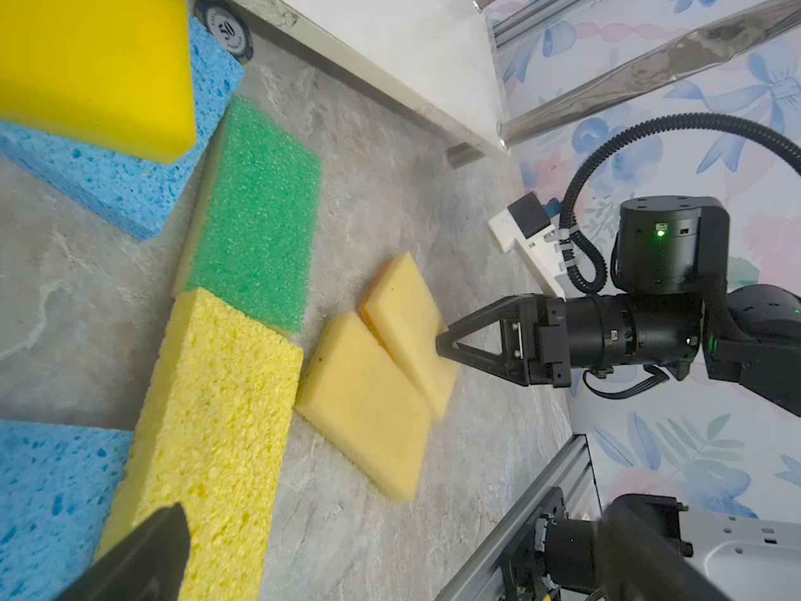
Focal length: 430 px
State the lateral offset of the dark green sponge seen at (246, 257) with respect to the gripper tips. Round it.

left 7 cm

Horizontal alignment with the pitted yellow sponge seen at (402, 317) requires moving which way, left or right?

right

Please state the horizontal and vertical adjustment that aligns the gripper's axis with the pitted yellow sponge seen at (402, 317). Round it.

right 1 cm; down 8 cm

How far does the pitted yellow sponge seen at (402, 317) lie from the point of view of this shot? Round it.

roughly 33 cm

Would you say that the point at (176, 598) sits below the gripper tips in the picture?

yes

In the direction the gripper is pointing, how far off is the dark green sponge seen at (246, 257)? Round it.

roughly 15 cm

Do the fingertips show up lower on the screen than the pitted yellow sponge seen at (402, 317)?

yes

